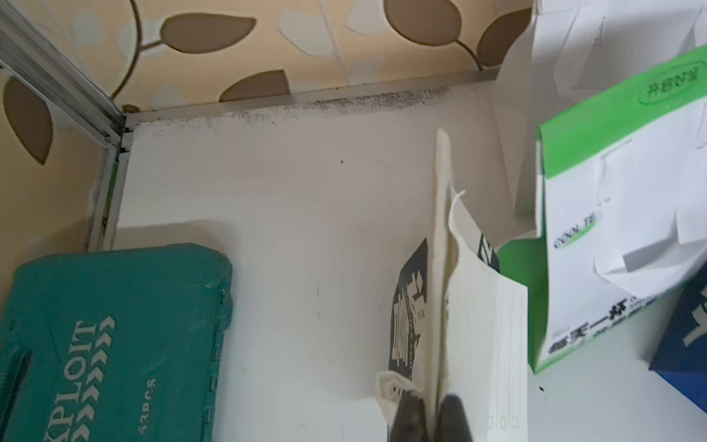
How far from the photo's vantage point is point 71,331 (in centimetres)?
42.0

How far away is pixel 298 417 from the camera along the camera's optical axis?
409 millimetres

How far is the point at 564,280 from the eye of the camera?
0.26 metres

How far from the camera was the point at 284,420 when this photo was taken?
0.41m

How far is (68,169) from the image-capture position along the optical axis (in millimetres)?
556

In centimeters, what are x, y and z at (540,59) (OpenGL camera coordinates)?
(16.2, 13.1, -31.2)

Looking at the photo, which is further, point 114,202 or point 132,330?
point 114,202

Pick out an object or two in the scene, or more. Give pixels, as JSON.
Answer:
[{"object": "receipt slip", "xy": [485, 347]}, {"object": "navy bag", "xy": [408, 325]}]

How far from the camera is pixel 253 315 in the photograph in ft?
1.48

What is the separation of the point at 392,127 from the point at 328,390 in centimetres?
29.5

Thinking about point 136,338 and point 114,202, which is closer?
point 136,338

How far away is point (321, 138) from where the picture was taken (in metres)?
0.52

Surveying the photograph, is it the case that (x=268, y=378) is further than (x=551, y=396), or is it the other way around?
(x=268, y=378)

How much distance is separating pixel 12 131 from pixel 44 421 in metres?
0.28

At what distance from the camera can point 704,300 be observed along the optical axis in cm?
33.1

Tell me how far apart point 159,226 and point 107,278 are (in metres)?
0.09

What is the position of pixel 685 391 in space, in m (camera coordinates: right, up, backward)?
(0.322, -0.157, -0.343)

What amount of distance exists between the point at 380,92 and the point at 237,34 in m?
0.18
